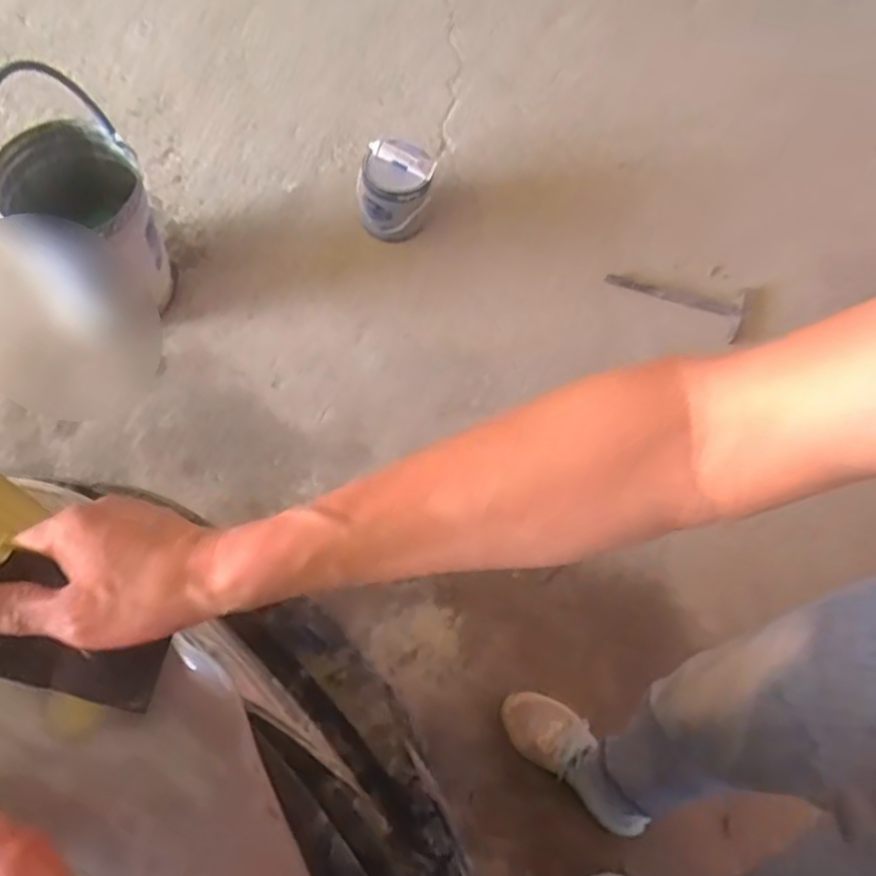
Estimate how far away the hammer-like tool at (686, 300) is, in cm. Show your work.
Opposite edges: (606, 277), (756, 298)
Real span parallel to the image plane ≈ 36.6 cm
Apparent span = √((756 − 606)² + (298 − 277)²) = 151 px
Focal length ≈ 720 px
Depth = focal length × real span ÷ apparent span = 720 × 36.6 ÷ 151 = 174.5 cm
